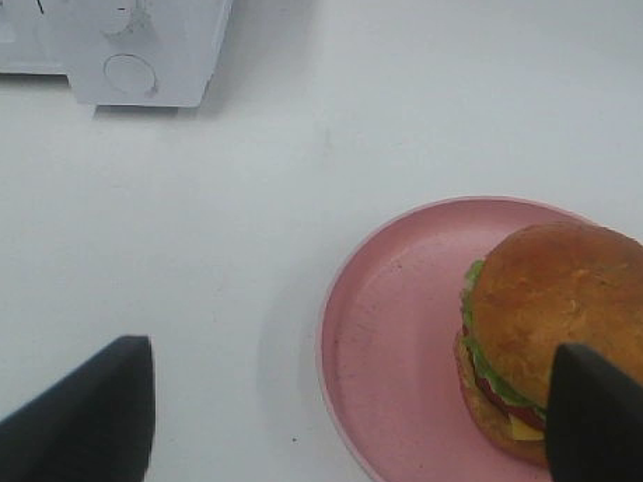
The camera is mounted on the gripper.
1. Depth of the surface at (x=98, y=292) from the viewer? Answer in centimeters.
43.8 centimeters
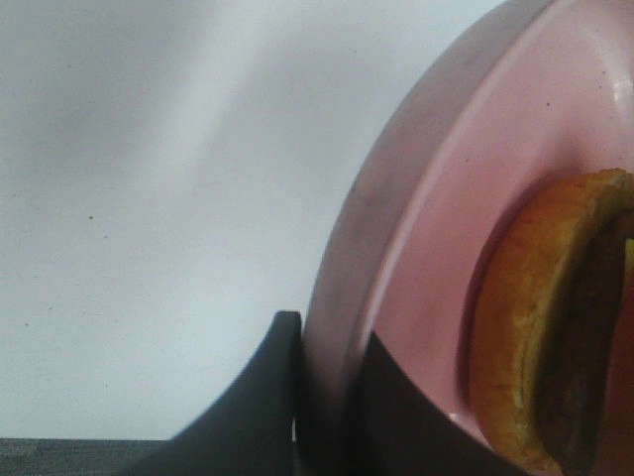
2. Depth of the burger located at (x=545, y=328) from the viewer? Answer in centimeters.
13.7 centimeters
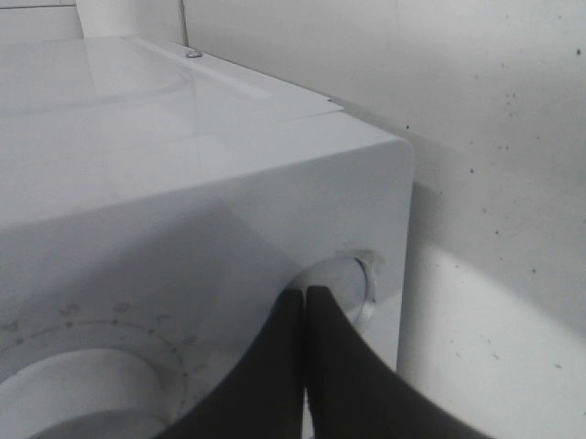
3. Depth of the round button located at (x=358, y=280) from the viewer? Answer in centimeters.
12.2 centimeters
